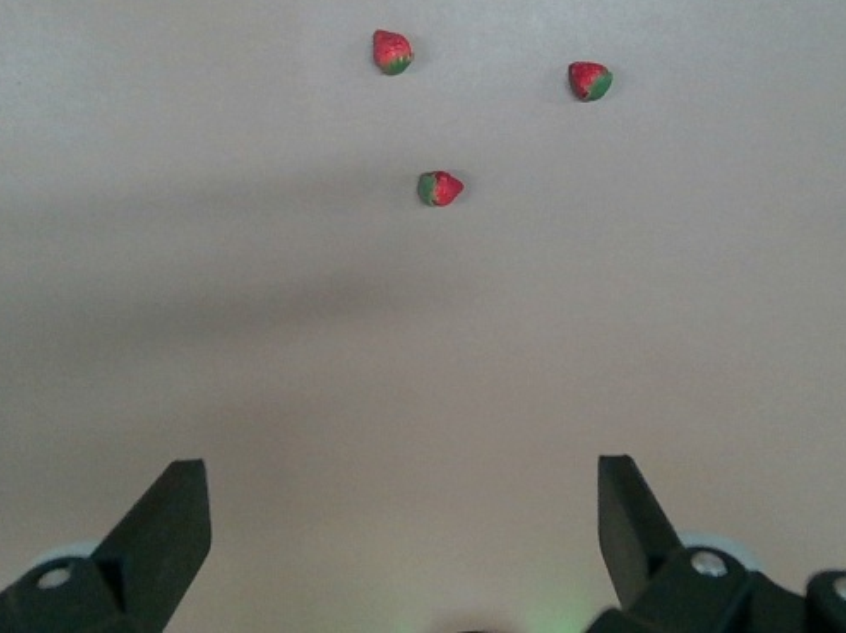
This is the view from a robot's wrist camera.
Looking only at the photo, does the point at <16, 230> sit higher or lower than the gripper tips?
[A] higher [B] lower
A
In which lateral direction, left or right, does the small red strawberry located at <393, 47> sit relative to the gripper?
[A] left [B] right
A
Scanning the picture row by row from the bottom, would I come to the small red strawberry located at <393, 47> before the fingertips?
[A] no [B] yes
A
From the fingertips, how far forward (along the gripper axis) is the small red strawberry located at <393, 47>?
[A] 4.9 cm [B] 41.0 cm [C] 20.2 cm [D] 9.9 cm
B
